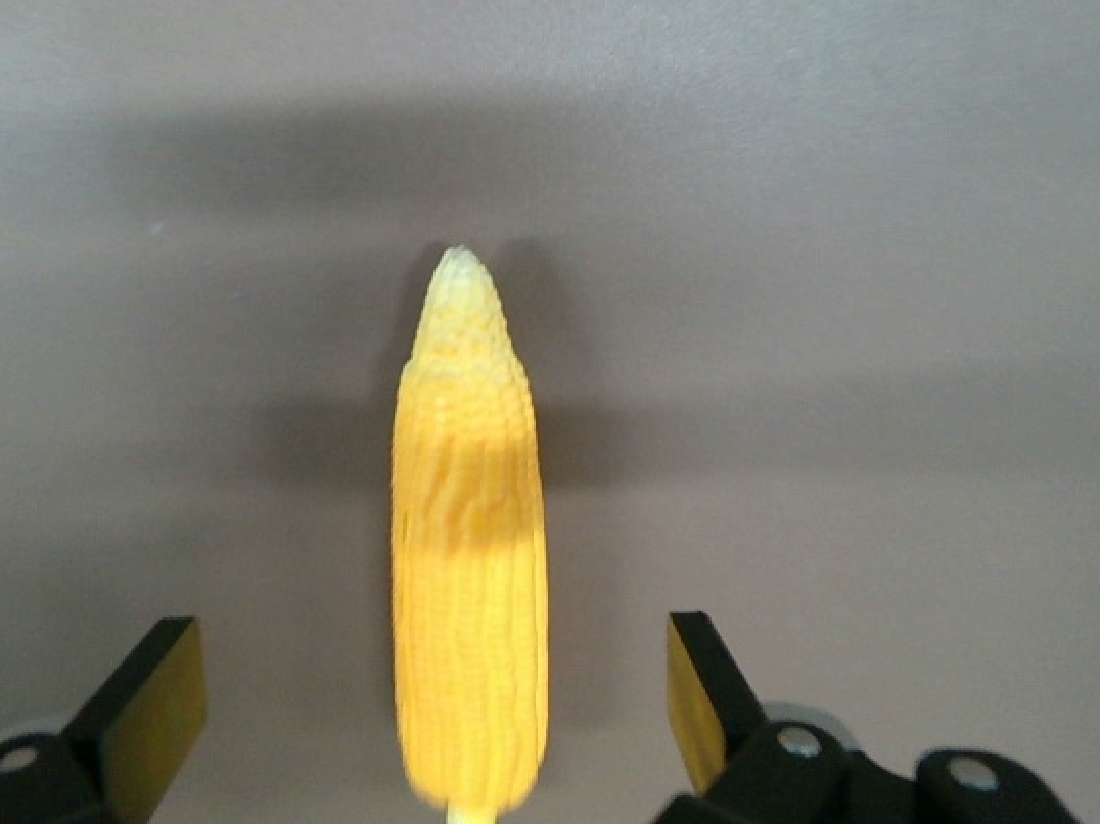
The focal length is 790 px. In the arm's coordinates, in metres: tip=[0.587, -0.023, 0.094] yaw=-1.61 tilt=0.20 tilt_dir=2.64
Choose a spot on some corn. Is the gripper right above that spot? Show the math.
Corn: pixel (469, 497)
Spot straight below the gripper: (466, 493)
Error right in the picture ≈ 0.001 m
Error up in the picture ≈ -0.002 m
Picture right, in the arm's axes = (cos(yaw), sin(yaw)) = (cos(-1.61), sin(-1.61)) = (-0.039, -0.999)
Picture up, in the arm's axes = (-sin(yaw), cos(yaw)) = (0.999, -0.039)
Move = error right × picture right + error up × picture up = 0.001 × (-0.039, -0.999) + (-0.002) × (0.999, -0.039) = (-0.002, -0.001) m
Target = tip + move = (0.587, -0.023) + (-0.002, -0.001) = (0.585, -0.024) m
Distance to move = √((-0.002)² + (-0.001)²) = 0.002 m
Lined up (within 0.02 m)? 0.002 < 0.02, so yes
